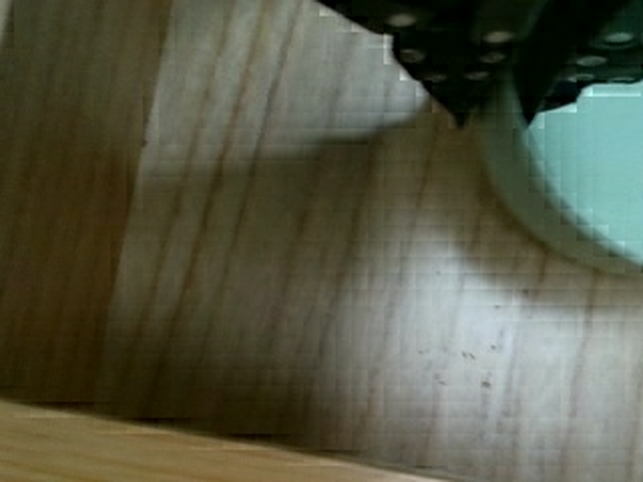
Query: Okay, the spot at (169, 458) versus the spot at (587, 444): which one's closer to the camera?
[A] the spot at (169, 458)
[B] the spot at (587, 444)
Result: A
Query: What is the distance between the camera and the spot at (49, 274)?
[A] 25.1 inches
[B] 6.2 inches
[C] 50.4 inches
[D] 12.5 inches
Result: B
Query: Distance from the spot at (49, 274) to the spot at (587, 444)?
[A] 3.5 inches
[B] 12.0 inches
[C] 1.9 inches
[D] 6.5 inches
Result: D
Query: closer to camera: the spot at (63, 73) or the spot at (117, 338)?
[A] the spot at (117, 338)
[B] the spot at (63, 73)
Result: B
